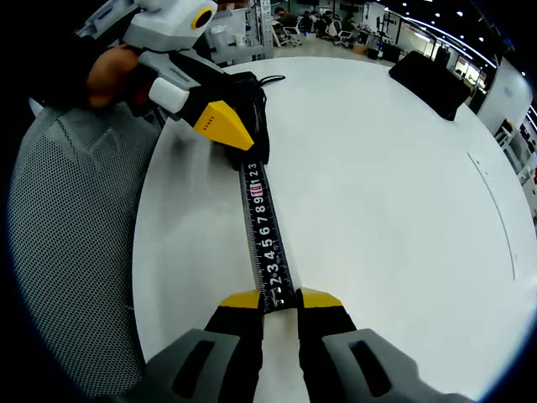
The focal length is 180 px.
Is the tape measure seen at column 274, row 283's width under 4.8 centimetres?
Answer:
yes
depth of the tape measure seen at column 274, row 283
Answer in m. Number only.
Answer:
0.113
